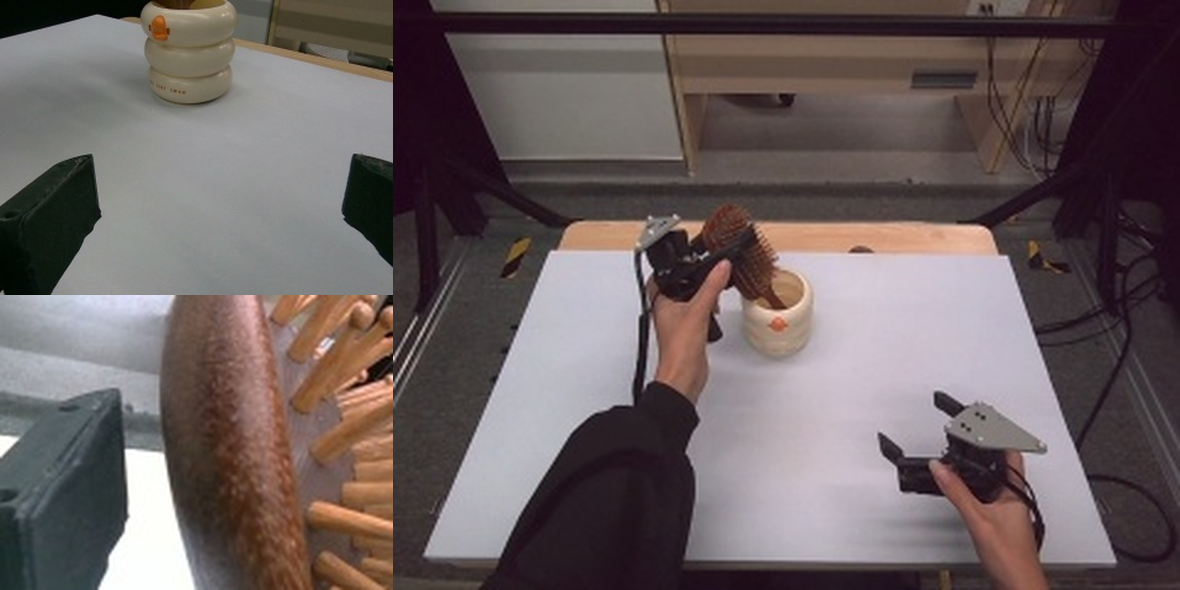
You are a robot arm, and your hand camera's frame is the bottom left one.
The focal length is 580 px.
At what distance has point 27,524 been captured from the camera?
6.7 centimetres

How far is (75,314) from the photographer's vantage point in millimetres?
1790

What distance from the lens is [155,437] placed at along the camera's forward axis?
149.5cm

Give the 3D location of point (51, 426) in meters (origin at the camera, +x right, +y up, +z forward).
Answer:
(-0.021, 0.003, 0.087)

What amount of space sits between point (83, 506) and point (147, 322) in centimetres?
192.2

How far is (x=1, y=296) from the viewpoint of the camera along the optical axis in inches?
66.84

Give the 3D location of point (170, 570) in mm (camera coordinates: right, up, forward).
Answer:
(-12, -68, 320)

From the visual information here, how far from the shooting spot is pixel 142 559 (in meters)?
0.317

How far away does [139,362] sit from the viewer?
1740mm

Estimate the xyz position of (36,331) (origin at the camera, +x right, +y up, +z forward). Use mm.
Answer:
(-442, 313, 1640)

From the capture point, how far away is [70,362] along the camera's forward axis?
158.9cm

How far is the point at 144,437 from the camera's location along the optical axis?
1480 mm

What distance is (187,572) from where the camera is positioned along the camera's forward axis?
32.1 centimetres
